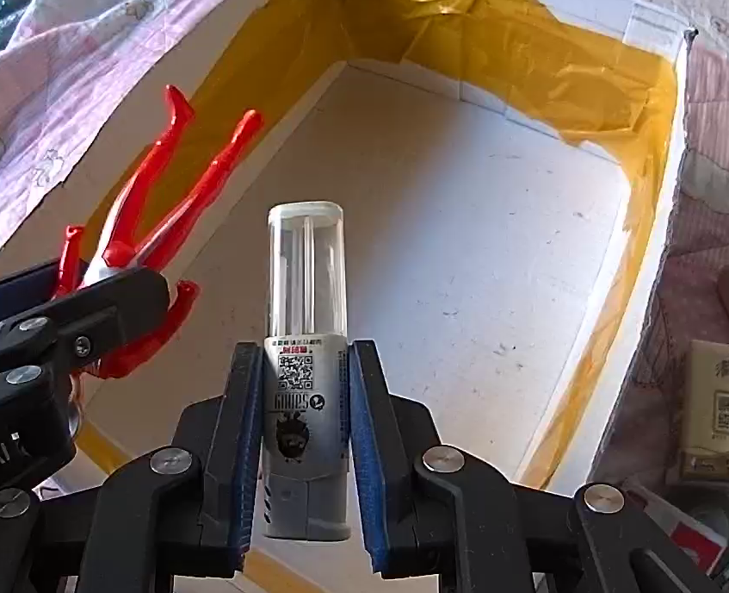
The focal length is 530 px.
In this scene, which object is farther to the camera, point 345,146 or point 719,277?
point 345,146

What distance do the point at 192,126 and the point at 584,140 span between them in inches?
9.51

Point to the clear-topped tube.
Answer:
[306,340]

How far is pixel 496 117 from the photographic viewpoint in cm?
33.8

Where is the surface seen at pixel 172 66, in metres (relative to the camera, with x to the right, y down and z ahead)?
(-0.093, -0.112, 0.231)

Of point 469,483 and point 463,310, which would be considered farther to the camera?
point 463,310

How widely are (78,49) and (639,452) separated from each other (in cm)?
54.0

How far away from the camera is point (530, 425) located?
0.257 metres

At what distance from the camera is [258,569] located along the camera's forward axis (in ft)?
0.674

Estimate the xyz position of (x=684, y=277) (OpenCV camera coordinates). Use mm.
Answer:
(195, -4, 280)

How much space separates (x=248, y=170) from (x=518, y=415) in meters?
0.219

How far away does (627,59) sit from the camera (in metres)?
0.242

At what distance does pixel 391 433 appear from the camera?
0.306ft

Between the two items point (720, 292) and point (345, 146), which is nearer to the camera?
point (720, 292)

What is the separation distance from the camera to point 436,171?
12.79 inches

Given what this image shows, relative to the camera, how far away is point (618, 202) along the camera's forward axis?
0.991 feet

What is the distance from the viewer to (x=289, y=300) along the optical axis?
13.0 centimetres

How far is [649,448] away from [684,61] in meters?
0.190
